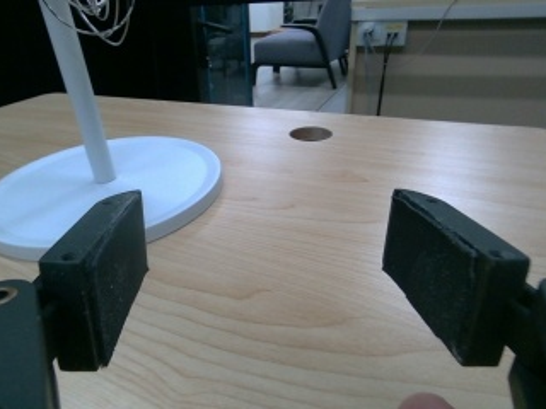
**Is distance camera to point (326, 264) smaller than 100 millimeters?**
no

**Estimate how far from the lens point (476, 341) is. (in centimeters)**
about 7.7 centimeters

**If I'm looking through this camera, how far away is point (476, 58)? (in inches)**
about 52.5 inches

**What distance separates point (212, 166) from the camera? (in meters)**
about 0.341 meters

